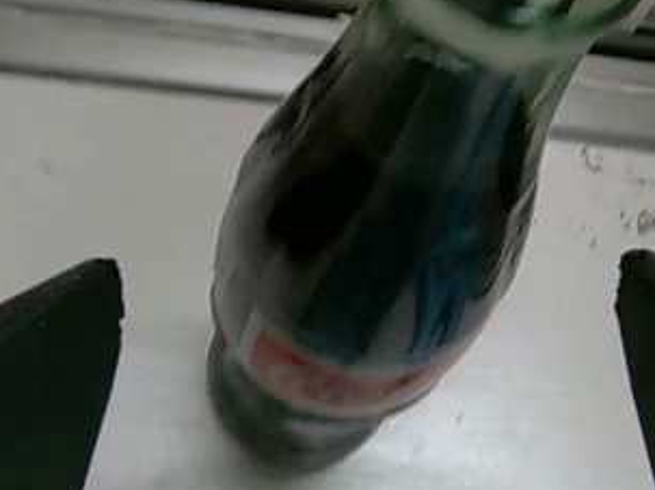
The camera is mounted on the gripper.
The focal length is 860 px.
What's the range from the camera to pixel column 595, row 307?
approximately 32.4cm

does pixel column 610, row 173 sit further than 61cm away from the lens
(Y/N)
N

I want the one farther from the camera, pixel column 606, row 240 or pixel column 370, row 145.
pixel column 606, row 240

What distance is pixel column 158, row 89 from the camera at?
approximately 33.4cm

Give the 3D distance separating pixel column 370, row 145 and pixel column 595, row 307.
approximately 23.0cm

Determine whether pixel column 100, row 139 is positioned at a distance of less than 70cm from the camera. (Y/N)
Y

Give me the range from the camera to pixel column 550, row 270.
approximately 32.7cm

